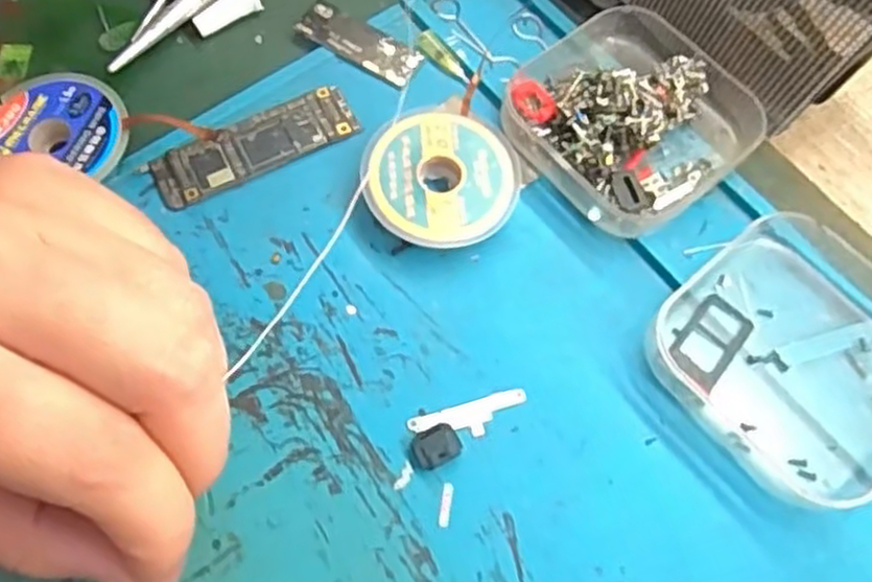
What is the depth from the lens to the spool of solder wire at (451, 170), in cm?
23.4
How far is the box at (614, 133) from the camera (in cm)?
24.0
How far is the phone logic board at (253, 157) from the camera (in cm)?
24.5
